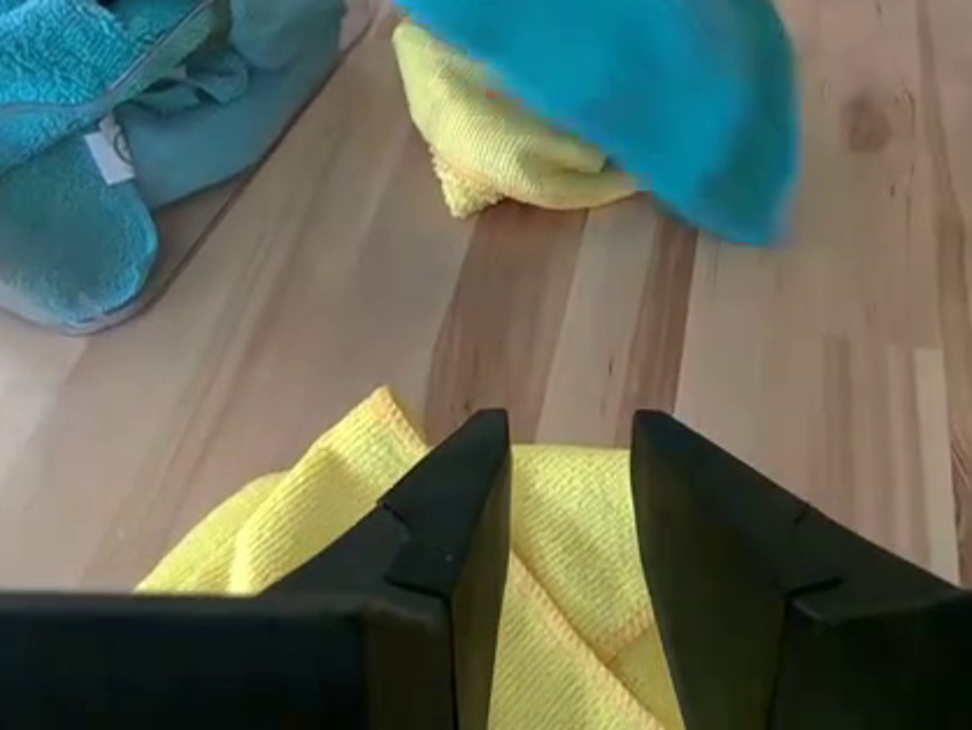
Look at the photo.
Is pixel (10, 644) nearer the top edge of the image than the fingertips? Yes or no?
No
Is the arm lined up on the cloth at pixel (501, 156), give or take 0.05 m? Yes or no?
Yes
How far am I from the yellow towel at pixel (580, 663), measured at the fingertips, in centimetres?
11.6
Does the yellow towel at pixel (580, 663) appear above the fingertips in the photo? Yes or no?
No
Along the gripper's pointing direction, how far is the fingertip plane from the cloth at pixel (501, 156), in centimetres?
19.4
